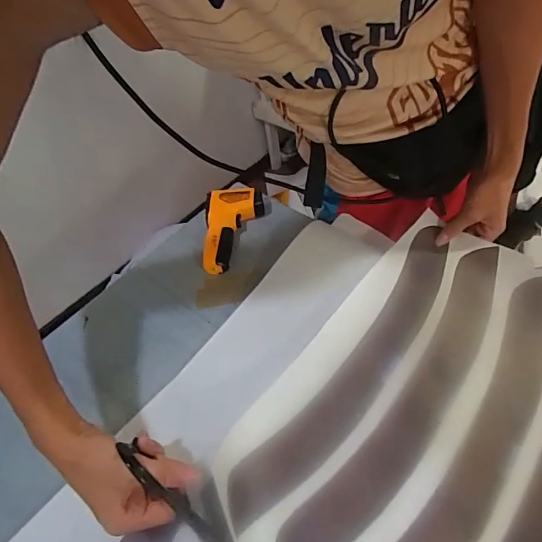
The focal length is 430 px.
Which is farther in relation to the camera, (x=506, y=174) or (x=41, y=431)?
(x=506, y=174)

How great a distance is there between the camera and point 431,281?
53.6cm

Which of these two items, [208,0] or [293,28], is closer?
[208,0]

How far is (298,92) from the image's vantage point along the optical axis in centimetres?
46.7

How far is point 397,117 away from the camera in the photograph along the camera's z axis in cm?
48.1

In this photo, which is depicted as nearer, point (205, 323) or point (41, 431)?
point (41, 431)

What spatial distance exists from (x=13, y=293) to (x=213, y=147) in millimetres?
1424

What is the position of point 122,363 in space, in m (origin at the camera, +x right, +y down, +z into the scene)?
(-0.182, 0.114, 0.533)

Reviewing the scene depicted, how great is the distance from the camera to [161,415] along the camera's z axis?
47.6 cm

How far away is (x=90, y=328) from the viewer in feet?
1.86

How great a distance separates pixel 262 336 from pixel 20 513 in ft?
1.30

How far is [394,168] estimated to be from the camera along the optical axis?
0.56 m

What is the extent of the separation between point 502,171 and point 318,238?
24.2cm

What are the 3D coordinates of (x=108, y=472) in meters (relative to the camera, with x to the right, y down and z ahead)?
(-0.128, 0.159, 0.343)

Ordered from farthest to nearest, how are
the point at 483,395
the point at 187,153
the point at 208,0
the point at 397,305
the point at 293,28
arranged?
1. the point at 187,153
2. the point at 397,305
3. the point at 483,395
4. the point at 293,28
5. the point at 208,0

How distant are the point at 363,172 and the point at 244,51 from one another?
327 millimetres

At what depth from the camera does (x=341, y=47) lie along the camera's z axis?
340 mm

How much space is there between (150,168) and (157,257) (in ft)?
3.52

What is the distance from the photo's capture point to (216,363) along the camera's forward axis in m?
0.51

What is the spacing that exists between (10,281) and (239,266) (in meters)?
0.30

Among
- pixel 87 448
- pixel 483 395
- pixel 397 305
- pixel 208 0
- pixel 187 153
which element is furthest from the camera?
pixel 187 153

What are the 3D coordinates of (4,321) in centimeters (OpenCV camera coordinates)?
(-22.7, 4.4, 37.7)

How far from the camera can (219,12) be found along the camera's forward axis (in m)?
0.26
